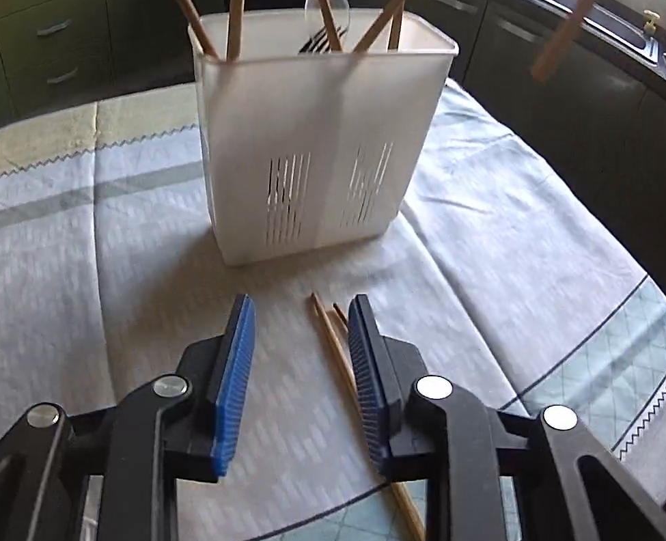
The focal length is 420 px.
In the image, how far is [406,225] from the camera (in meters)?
0.338

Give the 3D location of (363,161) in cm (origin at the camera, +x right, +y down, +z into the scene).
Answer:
(1.9, -6.5, 24.8)

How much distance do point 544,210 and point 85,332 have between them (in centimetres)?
41.0

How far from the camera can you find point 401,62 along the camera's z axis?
7.64 inches

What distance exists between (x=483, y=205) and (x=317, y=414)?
24.4 centimetres

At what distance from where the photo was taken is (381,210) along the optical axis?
0.299 metres

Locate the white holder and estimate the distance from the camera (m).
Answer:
[317, 141], 0.220 m

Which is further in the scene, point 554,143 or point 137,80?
point 137,80

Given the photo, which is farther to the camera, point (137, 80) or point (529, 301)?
point (137, 80)

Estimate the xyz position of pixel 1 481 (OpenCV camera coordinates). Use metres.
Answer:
(-0.056, 0.041, 0.050)

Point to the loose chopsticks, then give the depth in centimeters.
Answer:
[338,360], 25.9 centimeters

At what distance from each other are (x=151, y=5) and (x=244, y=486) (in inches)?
71.31

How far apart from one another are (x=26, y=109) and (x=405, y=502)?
5.949ft

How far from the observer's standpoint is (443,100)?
476 millimetres

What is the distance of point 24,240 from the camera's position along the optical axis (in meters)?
0.268

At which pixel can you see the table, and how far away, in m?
(31,237), 0.271 m

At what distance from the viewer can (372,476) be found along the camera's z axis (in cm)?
22.0

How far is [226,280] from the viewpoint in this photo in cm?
28.2

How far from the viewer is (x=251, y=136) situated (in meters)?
0.201

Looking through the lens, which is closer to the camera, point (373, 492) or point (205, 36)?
point (205, 36)
